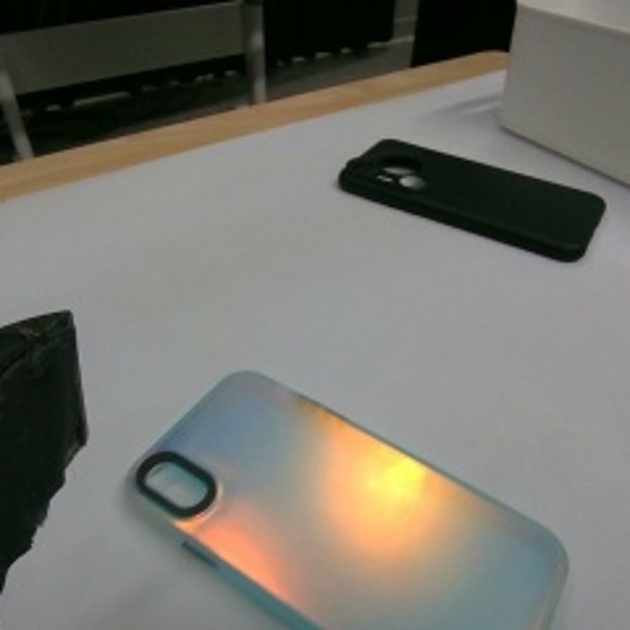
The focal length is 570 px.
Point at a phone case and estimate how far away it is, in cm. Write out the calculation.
Location: (531, 213)
Opposite edges: (359, 158), (592, 232)
Span in pixels = sqrt((592 - 359)**2 + (232 - 158)**2) = 244 px
True span ~ 15.6 cm
Depth = focal length * true span / span in pixels = 570 * 15.6 / 244 = 36.4 cm
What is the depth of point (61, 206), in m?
0.362
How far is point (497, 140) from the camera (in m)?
0.452
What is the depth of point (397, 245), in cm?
33.6
